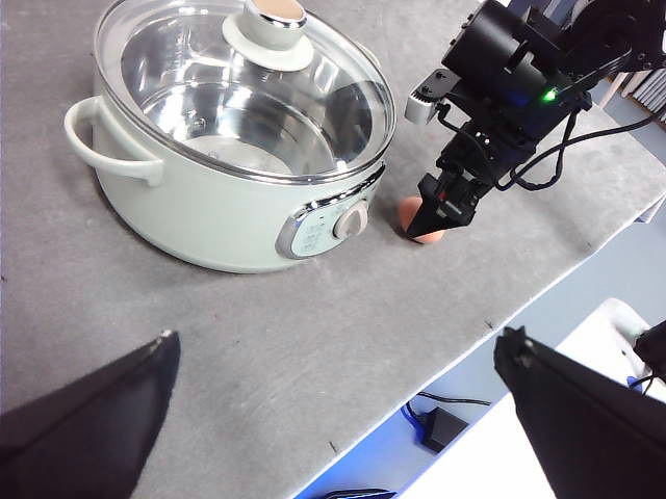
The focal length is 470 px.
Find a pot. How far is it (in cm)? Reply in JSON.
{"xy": [241, 119], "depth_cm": 49.9}
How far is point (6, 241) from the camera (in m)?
0.373
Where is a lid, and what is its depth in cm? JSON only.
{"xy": [251, 87], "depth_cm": 48.1}
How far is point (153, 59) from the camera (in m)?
0.399
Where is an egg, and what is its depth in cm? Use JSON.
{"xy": [410, 205], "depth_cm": 52.0}
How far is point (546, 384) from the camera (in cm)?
10.8
